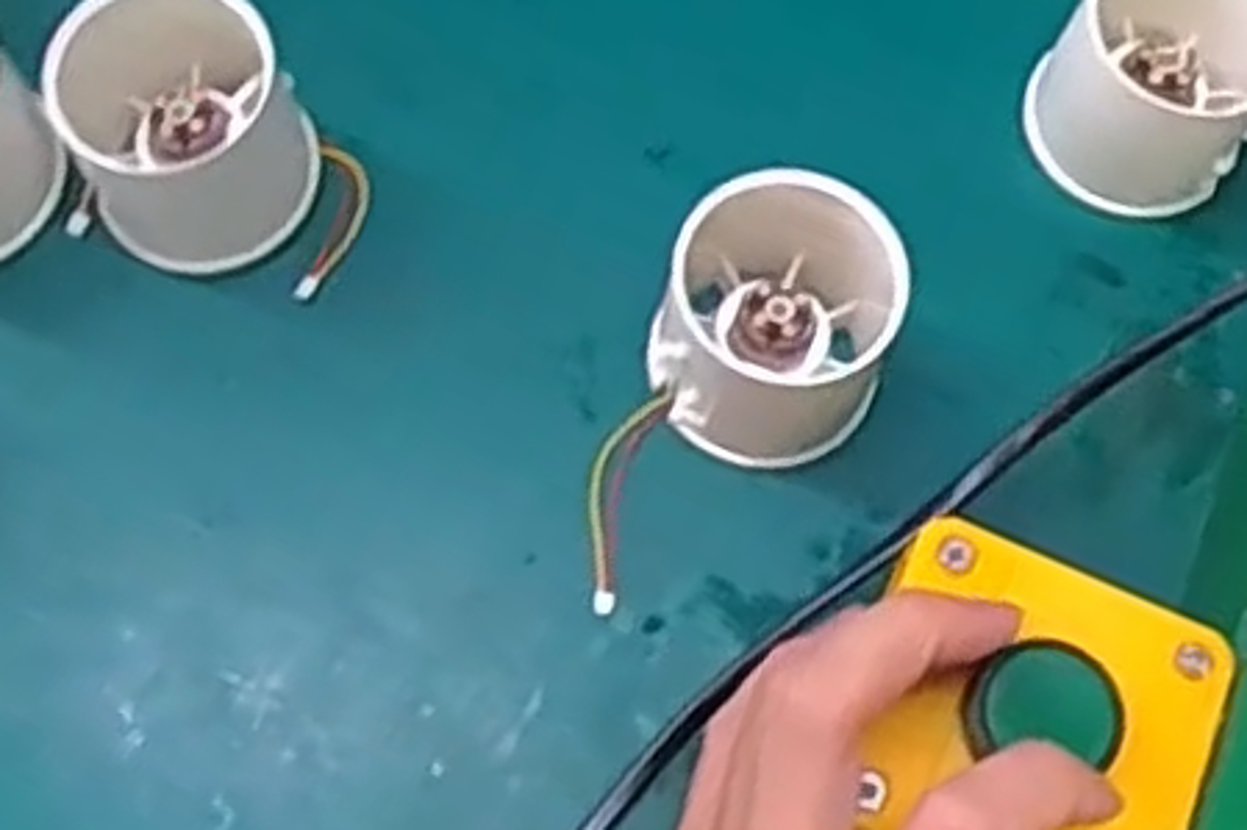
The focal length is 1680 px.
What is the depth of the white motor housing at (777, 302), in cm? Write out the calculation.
Edges: (777, 168), (777, 471)
Actual span ≈ 7.0 cm
Apparent span = 471 - 168 = 303 px
Depth = focal length · actual span / apparent span = 1680 · 7.0 / 303 = 38.8 cm
